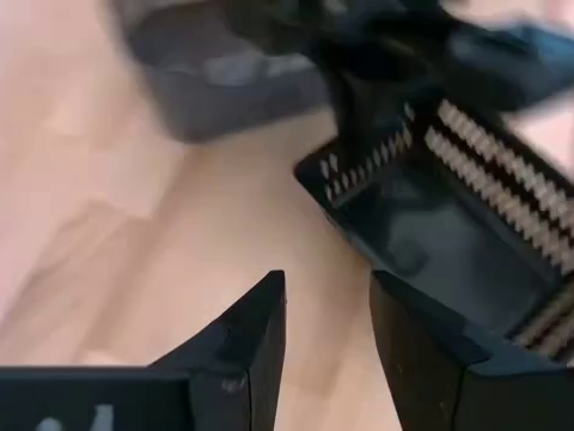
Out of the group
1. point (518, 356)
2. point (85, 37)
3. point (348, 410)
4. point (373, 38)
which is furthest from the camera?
point (85, 37)

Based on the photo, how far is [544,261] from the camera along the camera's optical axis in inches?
9.70

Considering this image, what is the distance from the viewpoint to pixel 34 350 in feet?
0.699

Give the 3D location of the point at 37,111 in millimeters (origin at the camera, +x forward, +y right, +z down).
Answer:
(261, -166, -69)

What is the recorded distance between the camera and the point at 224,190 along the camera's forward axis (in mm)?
257

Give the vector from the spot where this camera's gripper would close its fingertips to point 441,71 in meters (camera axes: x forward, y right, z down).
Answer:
(0.041, 0.048, -0.076)

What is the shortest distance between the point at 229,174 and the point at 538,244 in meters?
0.207

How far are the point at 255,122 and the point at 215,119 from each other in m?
0.030

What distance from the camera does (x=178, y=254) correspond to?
239mm

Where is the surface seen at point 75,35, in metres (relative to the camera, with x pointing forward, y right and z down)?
(0.286, -0.154, -0.132)

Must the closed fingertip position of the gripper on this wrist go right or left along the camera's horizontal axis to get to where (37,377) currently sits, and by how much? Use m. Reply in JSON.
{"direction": "left", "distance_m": 0.036}

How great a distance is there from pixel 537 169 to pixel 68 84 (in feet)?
1.007

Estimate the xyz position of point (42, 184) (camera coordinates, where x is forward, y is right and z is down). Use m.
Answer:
(0.245, -0.153, -0.019)

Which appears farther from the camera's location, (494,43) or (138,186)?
(138,186)

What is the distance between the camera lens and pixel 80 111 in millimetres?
265

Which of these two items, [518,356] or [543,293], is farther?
[543,293]

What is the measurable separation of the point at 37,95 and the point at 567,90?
11.81 inches

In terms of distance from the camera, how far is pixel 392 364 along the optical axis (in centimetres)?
8.6

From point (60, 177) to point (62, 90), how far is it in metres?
0.067

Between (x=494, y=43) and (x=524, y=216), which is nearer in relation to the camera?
(x=494, y=43)

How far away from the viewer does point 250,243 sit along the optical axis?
0.809 feet

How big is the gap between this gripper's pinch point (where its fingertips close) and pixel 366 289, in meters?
0.144

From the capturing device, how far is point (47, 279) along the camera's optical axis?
0.226m

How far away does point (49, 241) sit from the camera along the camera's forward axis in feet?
0.766

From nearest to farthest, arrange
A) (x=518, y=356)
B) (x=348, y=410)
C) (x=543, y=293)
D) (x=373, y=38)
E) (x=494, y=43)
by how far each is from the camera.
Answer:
(x=518, y=356) < (x=494, y=43) < (x=373, y=38) < (x=348, y=410) < (x=543, y=293)

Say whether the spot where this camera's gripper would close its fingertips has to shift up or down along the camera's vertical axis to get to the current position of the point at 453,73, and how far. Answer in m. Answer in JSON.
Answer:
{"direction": "up", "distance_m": 0.072}

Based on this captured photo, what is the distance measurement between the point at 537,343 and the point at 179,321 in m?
0.208
